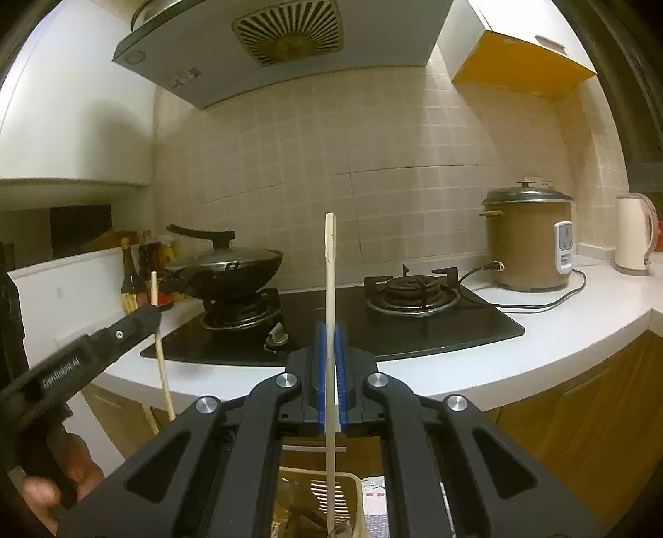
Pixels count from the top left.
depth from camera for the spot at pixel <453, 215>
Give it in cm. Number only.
75.9
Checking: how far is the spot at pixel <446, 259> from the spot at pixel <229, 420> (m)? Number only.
0.835
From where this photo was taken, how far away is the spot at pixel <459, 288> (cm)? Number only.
53.0
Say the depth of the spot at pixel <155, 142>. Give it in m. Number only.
0.812
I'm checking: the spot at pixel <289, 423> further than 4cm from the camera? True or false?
True
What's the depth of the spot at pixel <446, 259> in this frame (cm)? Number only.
78.2
